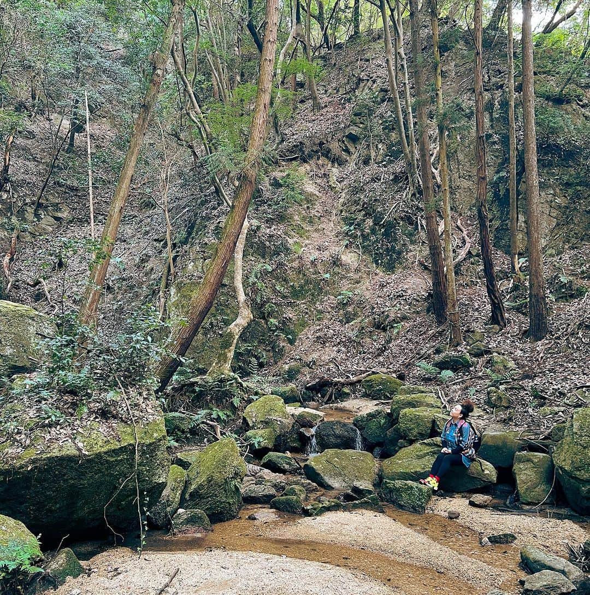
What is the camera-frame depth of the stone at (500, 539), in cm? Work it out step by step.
Edge pixels: (488, 540), (516, 538)
Actual span across the line of sight ≈ 33.8 cm
Span in pixels = √((516 − 488)² + (540 − 538)²) = 28 px
Focal length ≈ 430 px
Depth = focal length × actual span / span in pixels = 430 × 33.8 / 28 = 519.1 cm
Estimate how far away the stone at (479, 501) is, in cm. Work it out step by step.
Edge pixels: (469, 499), (490, 503)
Actual span across the line of sight ≈ 31.7 cm
Span in pixels = √((490 − 469)² + (503 − 499)²) = 21 px
Depth = focal length × actual span / span in pixels = 430 × 31.7 / 21 = 649.1 cm
